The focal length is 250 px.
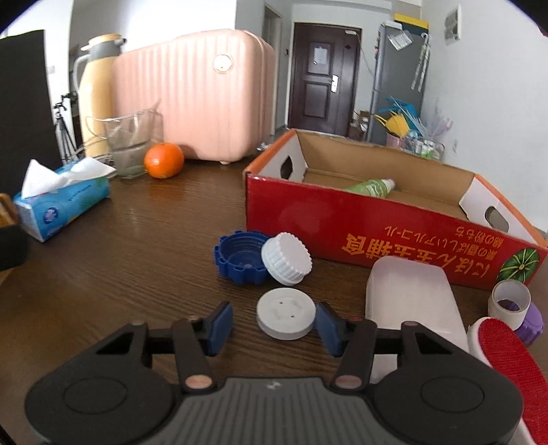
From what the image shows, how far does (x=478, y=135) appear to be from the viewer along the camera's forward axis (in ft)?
3.25

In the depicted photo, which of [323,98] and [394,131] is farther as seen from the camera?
[323,98]

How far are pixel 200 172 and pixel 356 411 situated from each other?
1.328 ft

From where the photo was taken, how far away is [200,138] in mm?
386

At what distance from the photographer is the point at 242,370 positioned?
0.461 feet

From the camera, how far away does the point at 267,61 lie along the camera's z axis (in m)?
0.35

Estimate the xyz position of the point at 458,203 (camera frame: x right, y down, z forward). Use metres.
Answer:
(0.326, -0.078, 0.362)

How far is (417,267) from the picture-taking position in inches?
6.54

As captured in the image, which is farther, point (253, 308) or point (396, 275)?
point (253, 308)

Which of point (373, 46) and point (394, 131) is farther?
point (373, 46)

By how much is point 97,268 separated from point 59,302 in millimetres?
53

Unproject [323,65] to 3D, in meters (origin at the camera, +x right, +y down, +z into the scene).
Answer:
(0.840, -3.140, 3.536)

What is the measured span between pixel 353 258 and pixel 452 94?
2.06 metres

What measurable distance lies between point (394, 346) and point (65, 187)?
369mm

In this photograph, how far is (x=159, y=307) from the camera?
0.17m

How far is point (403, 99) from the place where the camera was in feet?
7.16

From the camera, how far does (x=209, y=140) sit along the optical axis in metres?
0.39
